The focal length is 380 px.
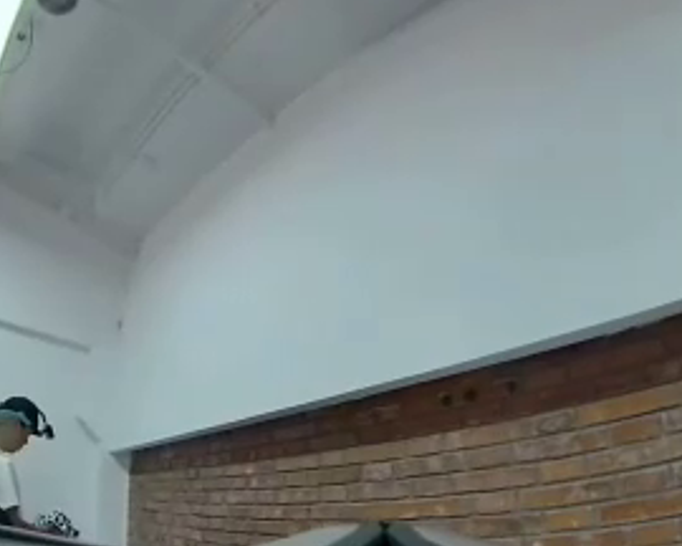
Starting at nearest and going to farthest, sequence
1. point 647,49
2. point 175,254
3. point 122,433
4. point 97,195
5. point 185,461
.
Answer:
point 647,49, point 185,461, point 122,433, point 175,254, point 97,195

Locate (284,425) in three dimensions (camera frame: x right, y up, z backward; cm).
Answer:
(-23.1, -59.0, -140.9)

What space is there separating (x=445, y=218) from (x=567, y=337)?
0.492 metres

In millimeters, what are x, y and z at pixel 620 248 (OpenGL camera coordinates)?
(613, 72, -724)

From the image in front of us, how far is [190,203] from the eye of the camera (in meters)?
2.669

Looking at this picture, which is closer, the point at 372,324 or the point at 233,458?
the point at 372,324

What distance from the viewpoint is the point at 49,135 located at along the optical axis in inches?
89.75

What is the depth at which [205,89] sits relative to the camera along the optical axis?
2.137m

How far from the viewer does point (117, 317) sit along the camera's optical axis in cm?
284.1

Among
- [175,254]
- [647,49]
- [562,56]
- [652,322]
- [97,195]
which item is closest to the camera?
[652,322]

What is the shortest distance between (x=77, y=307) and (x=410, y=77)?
2.730m

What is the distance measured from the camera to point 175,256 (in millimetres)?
2474

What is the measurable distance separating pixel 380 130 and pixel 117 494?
2700mm

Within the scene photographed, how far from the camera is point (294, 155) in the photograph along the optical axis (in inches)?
74.20

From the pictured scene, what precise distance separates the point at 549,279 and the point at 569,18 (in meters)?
1.004

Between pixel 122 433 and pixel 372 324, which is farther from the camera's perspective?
pixel 122 433

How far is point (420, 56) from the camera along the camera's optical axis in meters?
1.545

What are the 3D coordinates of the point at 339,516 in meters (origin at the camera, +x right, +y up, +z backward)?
(-0.019, -0.780, -1.074)

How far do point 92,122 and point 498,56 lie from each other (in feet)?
7.810

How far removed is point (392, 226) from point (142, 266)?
2448 mm

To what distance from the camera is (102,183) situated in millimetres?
2681

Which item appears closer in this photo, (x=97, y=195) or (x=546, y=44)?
(x=546, y=44)

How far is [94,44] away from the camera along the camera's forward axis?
1.839 metres
